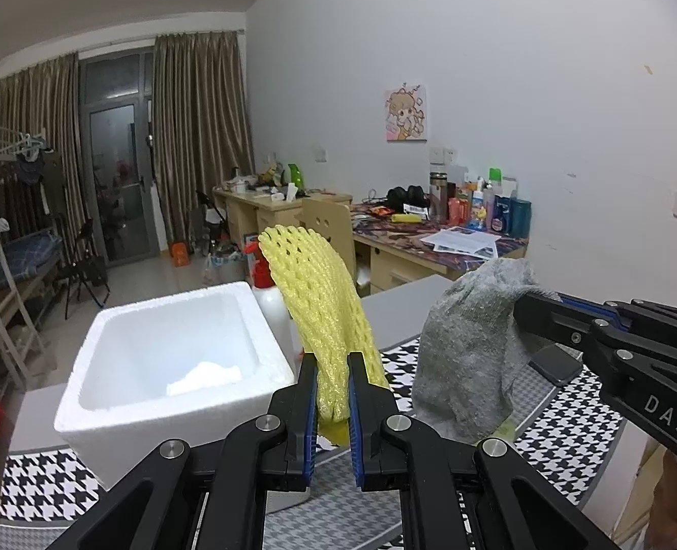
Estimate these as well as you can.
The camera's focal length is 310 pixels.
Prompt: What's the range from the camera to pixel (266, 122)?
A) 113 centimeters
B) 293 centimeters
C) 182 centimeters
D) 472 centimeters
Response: B)

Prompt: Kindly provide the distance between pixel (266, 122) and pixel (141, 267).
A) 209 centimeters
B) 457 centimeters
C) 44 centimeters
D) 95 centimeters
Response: A)

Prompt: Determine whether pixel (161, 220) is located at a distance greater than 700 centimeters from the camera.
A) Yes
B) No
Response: B)

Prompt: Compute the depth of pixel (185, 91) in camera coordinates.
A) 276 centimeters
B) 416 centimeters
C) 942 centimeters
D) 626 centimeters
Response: A)

